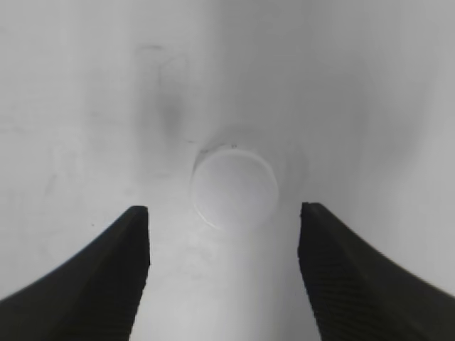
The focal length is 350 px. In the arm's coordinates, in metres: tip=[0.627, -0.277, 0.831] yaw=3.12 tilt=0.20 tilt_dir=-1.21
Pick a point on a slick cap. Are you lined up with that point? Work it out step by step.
Slick cap: pixel (234, 188)
Going straight down, the gripper lands at: (230, 191)
Offset right in the picture ≈ 0.002 m
Offset up in the picture ≈ 0.001 m
Picture right, in the arm's axes = (cos(yaw), sin(yaw)) = (cos(3.12), sin(3.12)) = (-1.000, 0.022)
Picture up, in the arm's axes = (-sin(yaw), cos(yaw)) = (-0.022, -1.000)
Move = offset right × picture right + offset up × picture up = 0.002 × (-1.000, 0.022) + 0.001 × (-0.022, -1.000) = (-0.002, -0.001) m
New position = tip + move = (0.627, -0.277) + (-0.002, -0.001) = (0.625, -0.278) m
Length of the move = √((-0.002)² + (-0.001)²) = 0.002 m
Lined up (within 0.02 m)? 0.002 < 0.02, so yes
